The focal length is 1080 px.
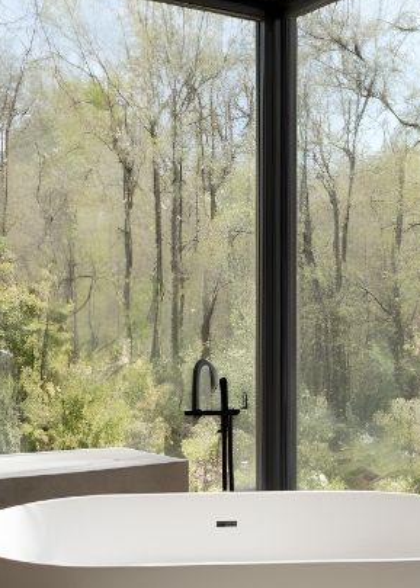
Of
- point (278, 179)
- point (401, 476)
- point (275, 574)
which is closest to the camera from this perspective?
point (275, 574)

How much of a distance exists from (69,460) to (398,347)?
5.40 feet

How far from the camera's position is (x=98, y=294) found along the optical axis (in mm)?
5313

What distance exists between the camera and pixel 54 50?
17.1 ft

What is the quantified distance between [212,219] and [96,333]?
0.94 m

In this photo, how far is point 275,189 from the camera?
5.88m

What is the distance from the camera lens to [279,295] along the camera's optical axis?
19.3ft

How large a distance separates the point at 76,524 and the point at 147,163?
85.6 inches

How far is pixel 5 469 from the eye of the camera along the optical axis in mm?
5001

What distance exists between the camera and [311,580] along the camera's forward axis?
283 centimetres

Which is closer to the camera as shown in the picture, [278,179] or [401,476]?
[401,476]

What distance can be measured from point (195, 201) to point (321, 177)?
67 centimetres

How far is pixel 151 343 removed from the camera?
5483mm

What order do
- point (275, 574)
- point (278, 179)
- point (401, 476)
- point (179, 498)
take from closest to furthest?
point (275, 574) < point (179, 498) < point (401, 476) < point (278, 179)

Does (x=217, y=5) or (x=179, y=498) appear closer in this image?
(x=179, y=498)

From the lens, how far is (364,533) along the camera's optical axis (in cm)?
400

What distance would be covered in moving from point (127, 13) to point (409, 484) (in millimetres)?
2685

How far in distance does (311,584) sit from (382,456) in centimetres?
236

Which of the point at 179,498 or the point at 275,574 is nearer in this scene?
the point at 275,574

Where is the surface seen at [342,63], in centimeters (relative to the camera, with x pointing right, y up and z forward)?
(67, 117, 552)

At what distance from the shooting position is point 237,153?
5836mm

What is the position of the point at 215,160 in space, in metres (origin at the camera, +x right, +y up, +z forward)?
(0.03, 0.70, 5.75)

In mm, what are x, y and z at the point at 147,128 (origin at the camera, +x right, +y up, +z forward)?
(-313, 832, 5498)
